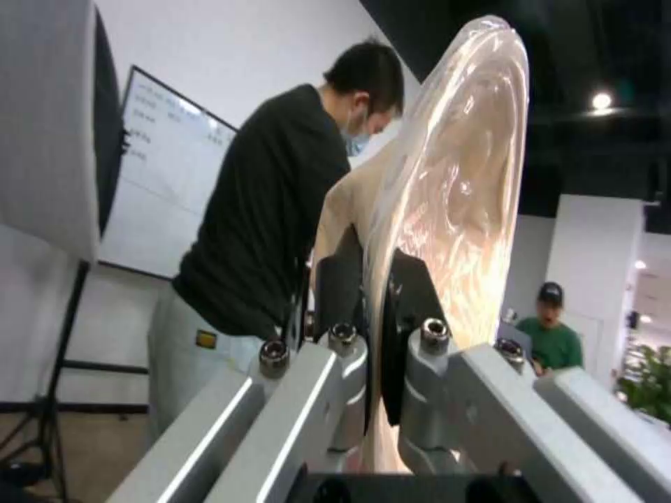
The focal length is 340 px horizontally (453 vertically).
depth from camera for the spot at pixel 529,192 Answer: The depth is 571.4 cm.
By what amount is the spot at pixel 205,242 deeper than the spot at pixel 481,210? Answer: The spot at pixel 205,242 is farther by 72.9 cm.
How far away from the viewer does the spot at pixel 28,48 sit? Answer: 104.4 cm.
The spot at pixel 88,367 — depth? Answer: Looks like 209.6 cm.
